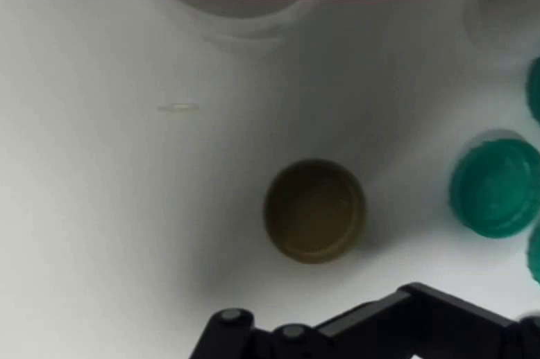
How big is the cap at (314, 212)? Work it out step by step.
True size: about 4.1 cm
Edge pixels: (314, 159), (314, 263)
Size in the image = 263 - 159 = 104 px
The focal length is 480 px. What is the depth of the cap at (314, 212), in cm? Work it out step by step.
Depth = focal length * true size / size in the image = 480 * 4.1 / 104 = 18.9 cm
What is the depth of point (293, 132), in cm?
18.0
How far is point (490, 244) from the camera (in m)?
0.206
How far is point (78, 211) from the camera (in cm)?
17.3
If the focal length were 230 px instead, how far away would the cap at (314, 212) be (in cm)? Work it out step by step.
Depth = focal length * true size / size in the image = 230 * 4.1 / 104 = 9.1 cm
